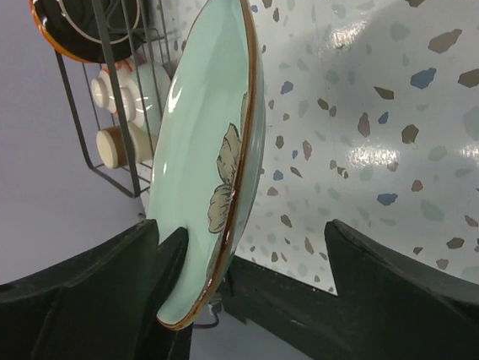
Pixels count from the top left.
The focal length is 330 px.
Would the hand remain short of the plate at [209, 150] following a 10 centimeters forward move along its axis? nope
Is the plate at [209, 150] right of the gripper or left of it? left
